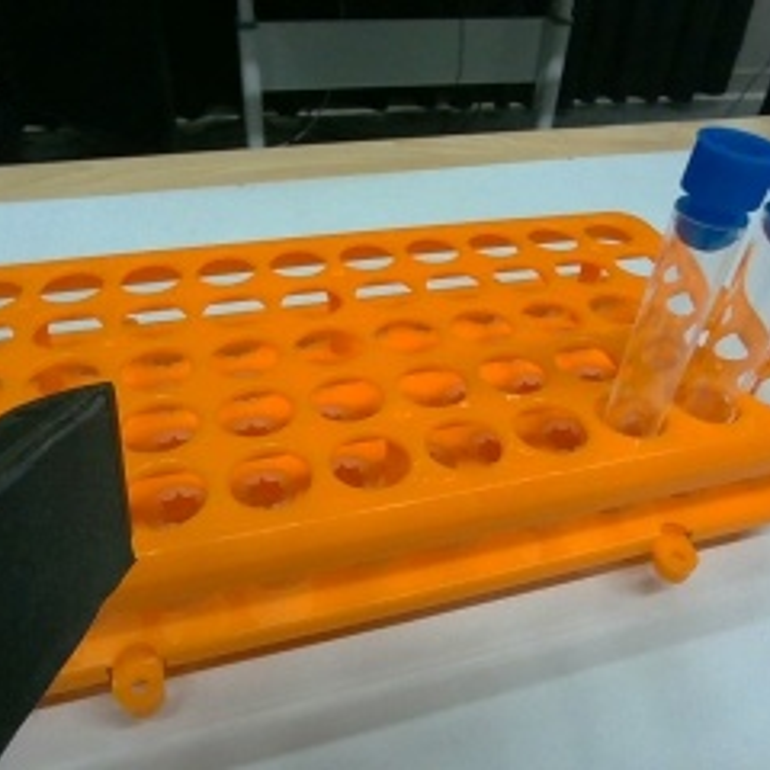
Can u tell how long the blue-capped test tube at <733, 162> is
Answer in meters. 0.071 meters
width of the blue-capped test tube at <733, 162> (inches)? 0.5 inches
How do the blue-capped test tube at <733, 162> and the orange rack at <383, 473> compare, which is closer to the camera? The blue-capped test tube
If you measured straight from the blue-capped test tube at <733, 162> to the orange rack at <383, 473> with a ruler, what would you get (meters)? 0.097 meters
